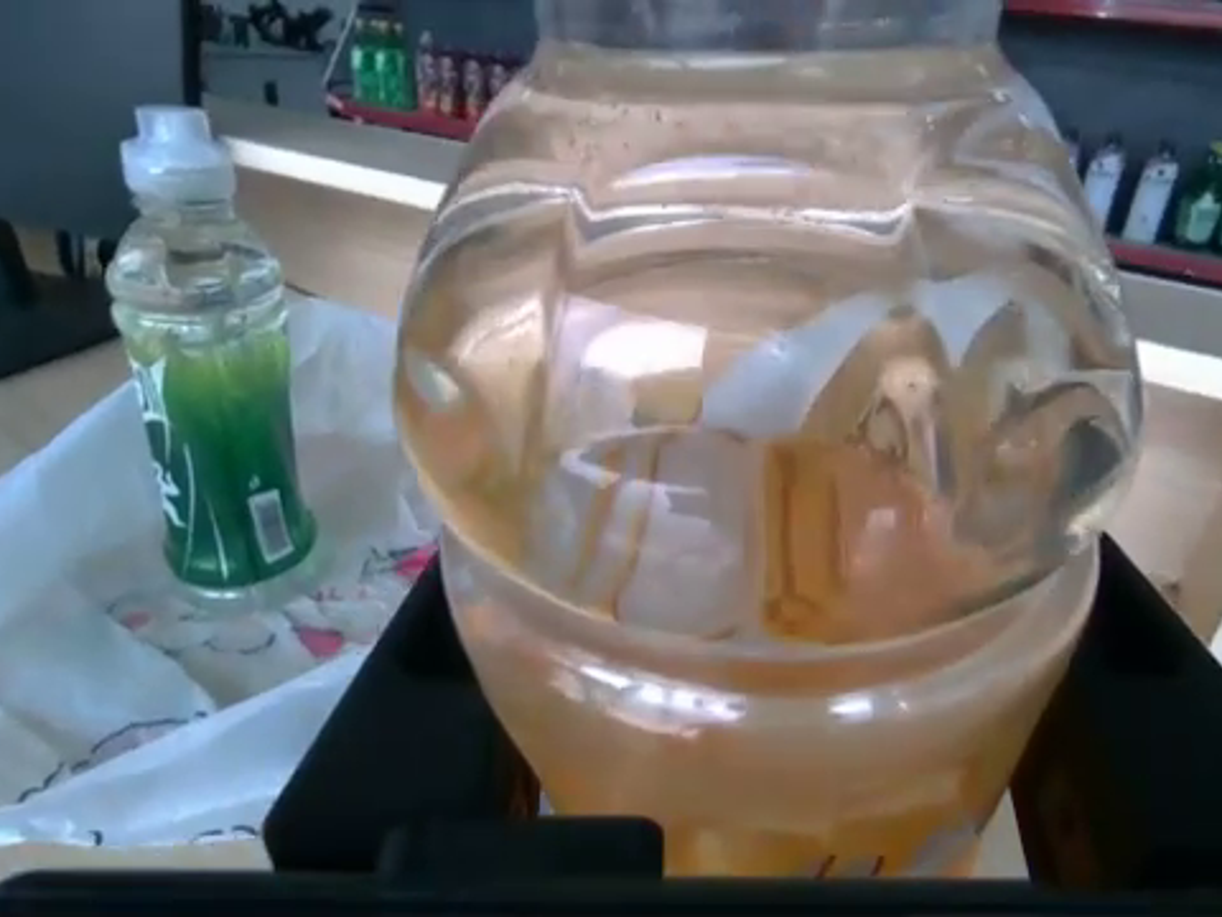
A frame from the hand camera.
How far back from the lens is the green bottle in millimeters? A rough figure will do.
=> Roughly 366 millimeters from the viewpoint.
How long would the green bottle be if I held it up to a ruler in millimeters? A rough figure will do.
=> 216 millimeters end to end.
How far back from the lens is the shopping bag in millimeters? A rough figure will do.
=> It's 375 millimeters away.
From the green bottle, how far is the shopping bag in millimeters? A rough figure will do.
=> Around 131 millimeters.
